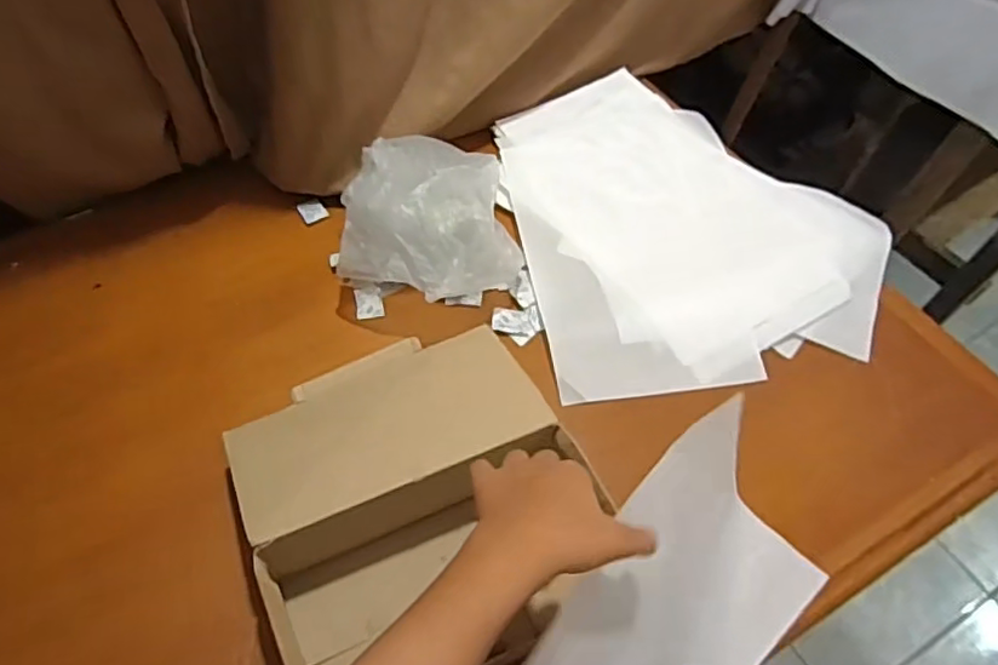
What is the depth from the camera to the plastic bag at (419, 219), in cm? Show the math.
Edge pixels: (336, 262), (525, 262)
True size parallel to the image plane ≈ 20.3 cm
Size in pixels = 525 - 336 = 189 px
Focal length ≈ 690 px
Distance from the camera = focal length × true size / size in pixels = 690 × 20.3 / 189 = 74.1 cm
